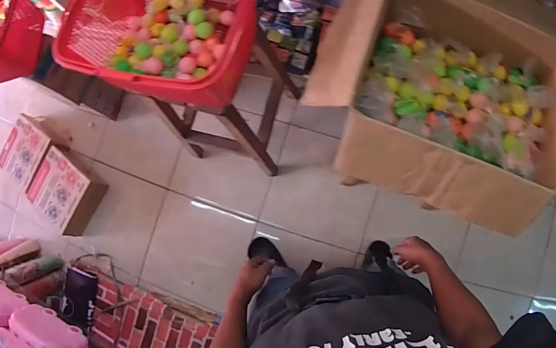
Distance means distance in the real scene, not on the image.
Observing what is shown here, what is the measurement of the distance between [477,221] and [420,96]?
266mm

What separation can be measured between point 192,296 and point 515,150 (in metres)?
1.24

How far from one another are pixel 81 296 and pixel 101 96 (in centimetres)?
83.0

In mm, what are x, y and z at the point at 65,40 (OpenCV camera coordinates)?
(-443, -269, 673)

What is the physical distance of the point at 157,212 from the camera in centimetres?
153.2

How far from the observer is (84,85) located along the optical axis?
4.258ft

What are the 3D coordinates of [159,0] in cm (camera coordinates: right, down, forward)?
(-26.9, -38.6, 77.3)

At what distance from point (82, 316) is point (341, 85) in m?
1.41

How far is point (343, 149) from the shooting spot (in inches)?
25.74

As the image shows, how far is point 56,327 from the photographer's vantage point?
0.91 meters

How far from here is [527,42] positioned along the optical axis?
2.024ft

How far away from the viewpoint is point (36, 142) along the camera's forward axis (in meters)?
1.45

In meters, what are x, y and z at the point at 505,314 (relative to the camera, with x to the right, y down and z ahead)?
(0.915, 0.586, 1.286)

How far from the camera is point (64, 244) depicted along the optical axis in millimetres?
1604

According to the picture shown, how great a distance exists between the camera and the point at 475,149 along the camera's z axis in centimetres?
67.2

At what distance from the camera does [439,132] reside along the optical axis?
680 millimetres
